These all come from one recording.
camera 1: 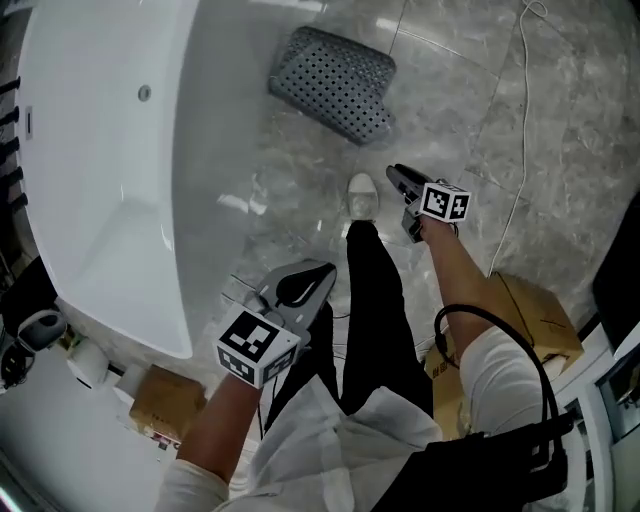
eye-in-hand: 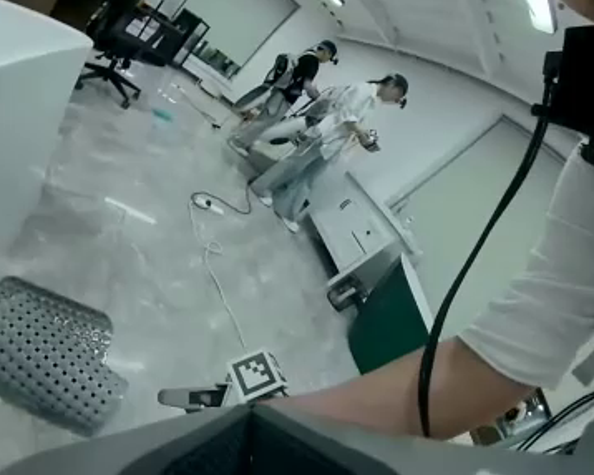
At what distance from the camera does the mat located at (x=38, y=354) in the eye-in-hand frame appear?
approximately 32.2 cm
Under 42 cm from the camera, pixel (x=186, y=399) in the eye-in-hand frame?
yes
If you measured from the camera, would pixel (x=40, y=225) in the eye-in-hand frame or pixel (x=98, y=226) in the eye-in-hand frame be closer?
pixel (x=40, y=225) in the eye-in-hand frame
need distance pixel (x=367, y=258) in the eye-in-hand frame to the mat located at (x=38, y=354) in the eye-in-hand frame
approximately 212.4 cm
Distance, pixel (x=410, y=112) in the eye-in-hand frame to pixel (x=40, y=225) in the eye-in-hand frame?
approximately 380.9 cm
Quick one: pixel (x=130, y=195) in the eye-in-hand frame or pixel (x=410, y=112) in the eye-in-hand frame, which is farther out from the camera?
pixel (x=410, y=112) in the eye-in-hand frame
